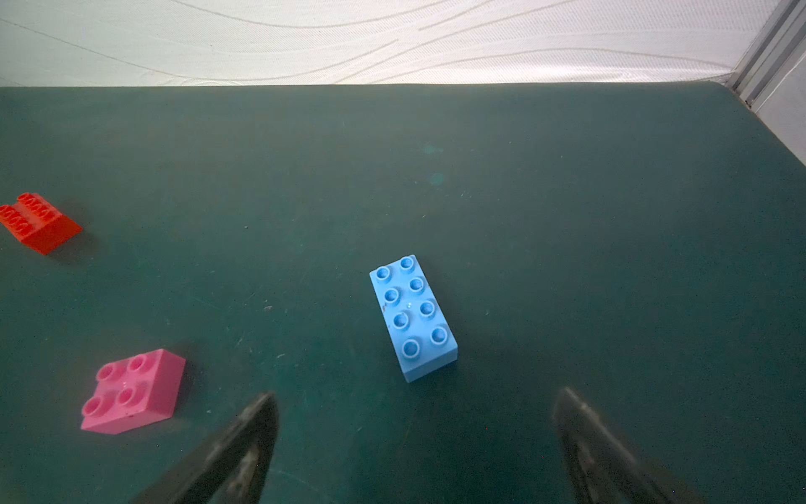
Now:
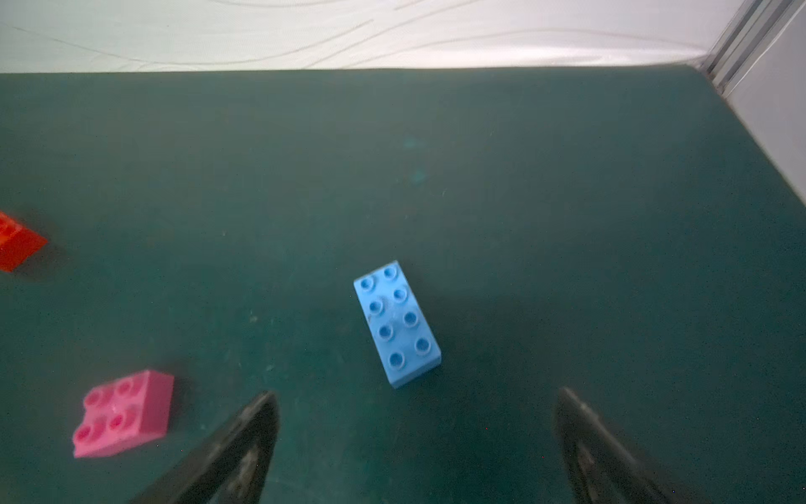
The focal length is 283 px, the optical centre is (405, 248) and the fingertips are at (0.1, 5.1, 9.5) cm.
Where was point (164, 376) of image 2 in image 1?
[176, 357]
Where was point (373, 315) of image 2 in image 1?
[388, 303]
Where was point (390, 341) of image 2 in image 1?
[405, 330]
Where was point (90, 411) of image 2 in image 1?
[102, 384]
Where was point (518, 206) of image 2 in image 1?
[536, 210]
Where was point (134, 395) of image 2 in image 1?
[145, 371]
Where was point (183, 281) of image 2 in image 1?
[203, 269]
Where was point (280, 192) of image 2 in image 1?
[302, 191]
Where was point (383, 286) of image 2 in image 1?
[400, 276]
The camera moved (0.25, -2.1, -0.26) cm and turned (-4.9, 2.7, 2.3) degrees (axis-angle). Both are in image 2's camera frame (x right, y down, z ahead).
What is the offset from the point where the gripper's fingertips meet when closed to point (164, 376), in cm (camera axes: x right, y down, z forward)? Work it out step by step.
In image 1: (176, 357)
Lens distortion: small
With the camera's turn undone = (176, 357) rotated by (4.9, -2.7, -2.3) degrees = (165, 343)
Disparity in y = 343 - 376 = -33 px
Pixels from centre = 343 - 248 = 95 px
Depth = (focal length * move down - pixels from centre * move ahead) / disparity = (283 * (-2.1) - 95 * (-0.26)) / (-33) = (-594.3 - (-24.7)) / (-33) = -569.6 / (-33) = 17.3 cm
Right of the camera: about -14.8 cm
Down from the camera: about 7.2 cm
Offset = (right, down, depth) - fingertips = (-14.8, 7.2, 17.3) - (0.1, 5.1, 9.5) = (-14.9, 2.1, 7.8) cm
If I closed now, would that point be between the fingertips? no
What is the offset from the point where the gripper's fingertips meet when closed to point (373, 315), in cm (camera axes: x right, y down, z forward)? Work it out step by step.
In image 1: (388, 303)
Lens distortion: small
With the camera's turn undone = (388, 303) rotated by (4.9, -2.7, -2.3) degrees = (377, 279)
Disparity in y = 279 - 315 = -36 px
Pixels from centre = 279 - 248 = 31 px
Depth = (focal length * move down - pixels from centre * move ahead) / disparity = (283 * (-2.1) - 31 * (-0.26)) / (-36) = (-594.3 - (-8.06)) / (-36) = -586.24 / (-36) = 16.3 cm
Right of the camera: about -1.9 cm
Down from the camera: about 3.6 cm
Offset = (right, down, depth) - fingertips = (-1.9, 3.6, 16.3) - (0.1, 5.1, 9.5) = (-2.0, -1.5, 6.8) cm
If I closed now, would that point be between the fingertips? no
